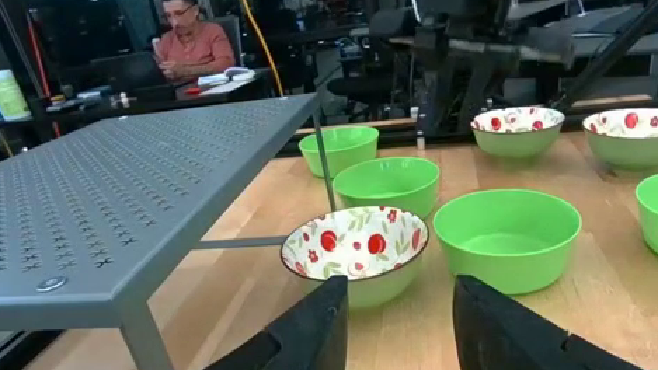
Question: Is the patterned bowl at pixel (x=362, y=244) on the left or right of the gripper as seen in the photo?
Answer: Left.

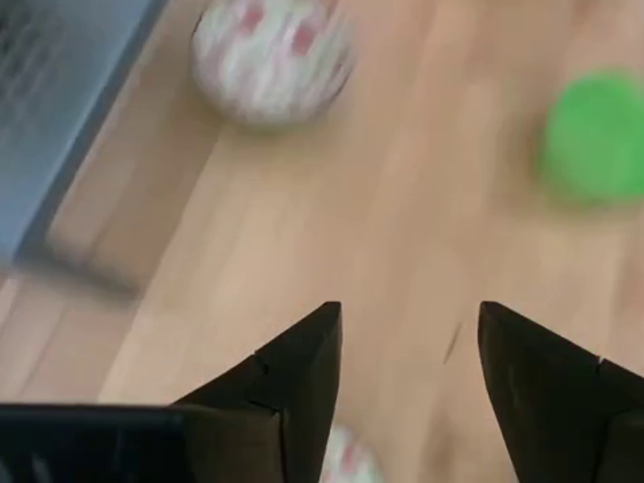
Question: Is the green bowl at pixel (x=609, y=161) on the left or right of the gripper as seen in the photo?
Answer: Right.

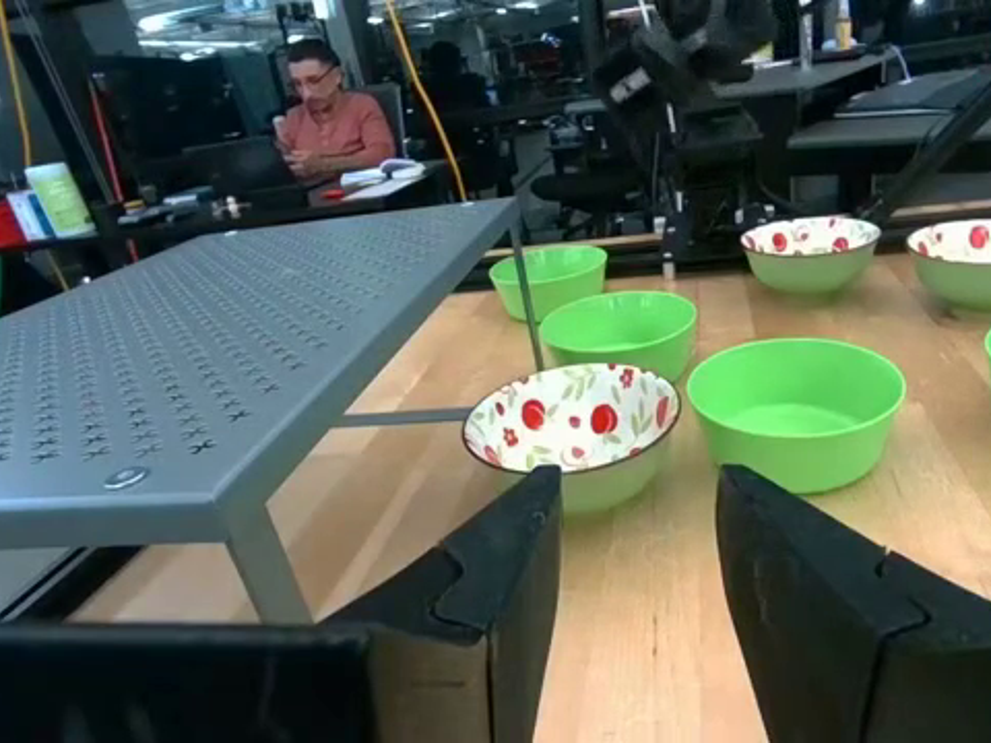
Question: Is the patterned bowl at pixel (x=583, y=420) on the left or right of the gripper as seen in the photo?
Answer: Left.

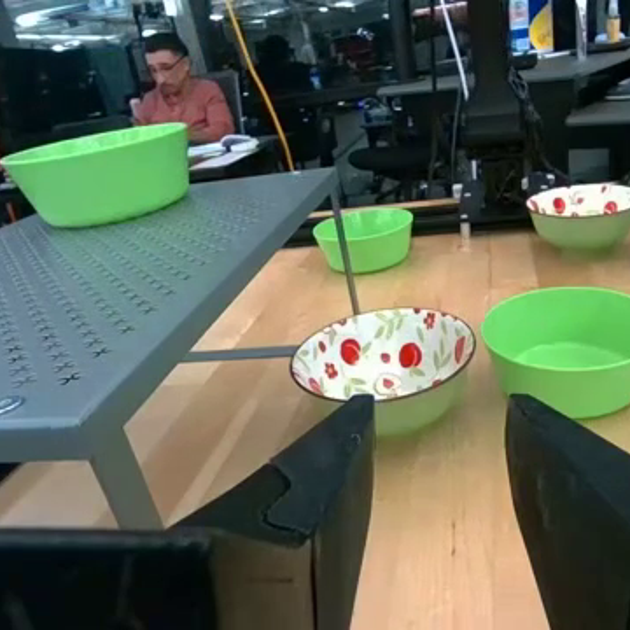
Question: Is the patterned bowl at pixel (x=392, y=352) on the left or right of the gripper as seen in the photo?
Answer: Left.

